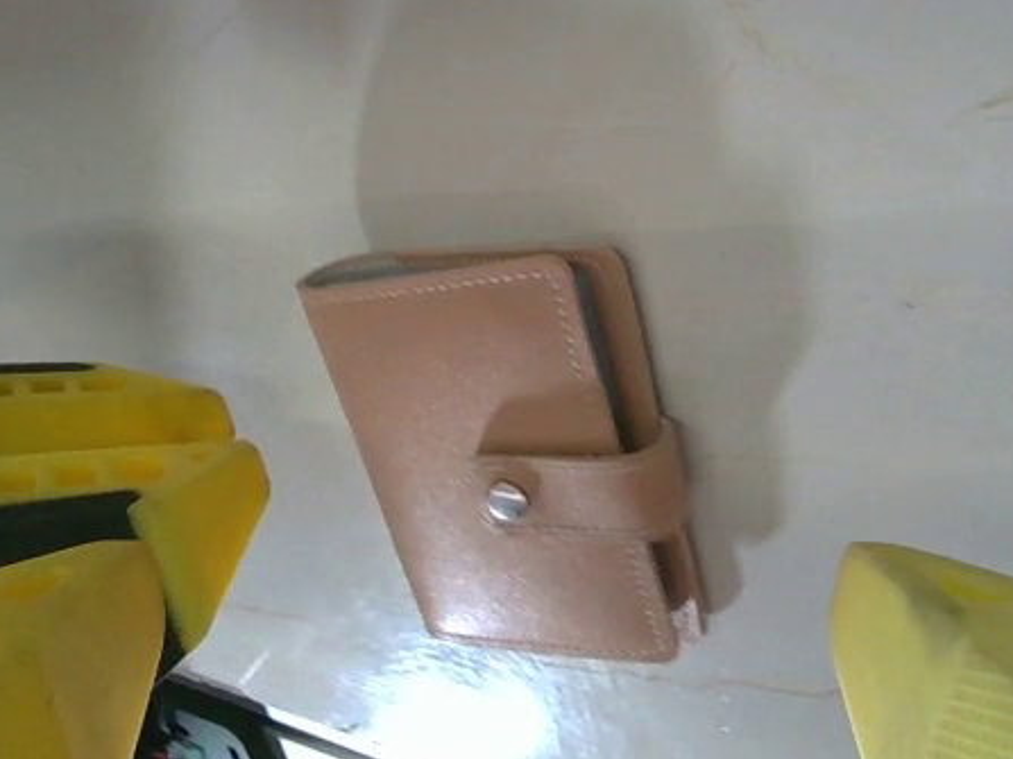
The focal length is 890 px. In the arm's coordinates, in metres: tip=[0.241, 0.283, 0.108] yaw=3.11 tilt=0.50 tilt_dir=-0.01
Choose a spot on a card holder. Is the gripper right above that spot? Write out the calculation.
Card holder: at (501, 452)
Where the gripper would land: (739, 247)
Gap right in the image ≈ -0.041 m
Gap up in the image ≈ -0.052 m
Image right, in the arm's axes = (cos(yaw), sin(yaw)) = (cos(3.11), sin(3.11)) = (-1.000, 0.032)
Image up, in the arm's axes = (-sin(yaw), cos(yaw)) = (-0.032, -1.000)
Move = gap right × image right + gap up × image up = -0.041 × (-1.000, 0.032) + (-0.052) × (-0.032, -1.000) = (0.043, 0.051) m
Target = tip + move = (0.241, 0.283) + (0.043, 0.051) = (0.284, 0.334) m
Distance to move = √(0.043² + 0.051²) = 0.067 m
Lined up (within 0.02 m)? 0.067 ≥ 0.02, so no
